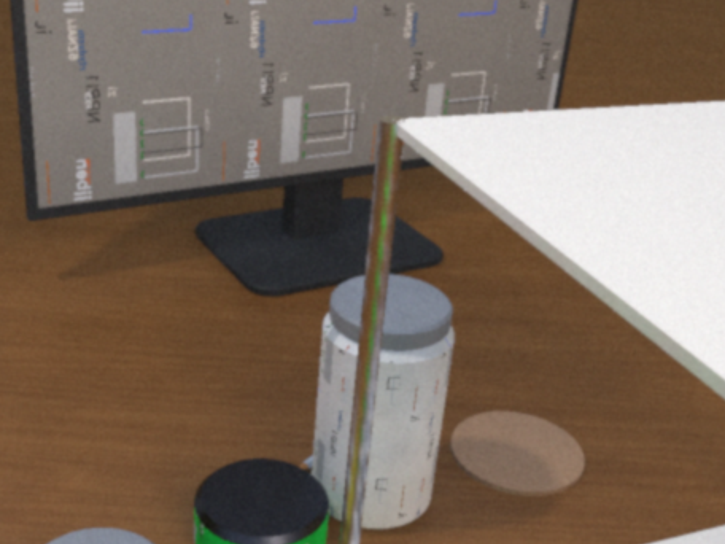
the monitor at pixel (274, 64) or the can at pixel (261, 519) farther away = monitor
camera-to-jar at pixel (398, 398) distance (inches) = 24.2
range to point (166, 126) (inches) = 35.5
lens-to-coaster at pixel (517, 454) distance (inches) = 29.5
camera-to-point (204, 213) distance (inches) = 43.3
depth to point (320, 198) (inches) = 40.7
Distance (the monitor at pixel (274, 64), point (320, 198)) (inches) = 6.2
measured depth of point (93, 198) (inches) = 35.2
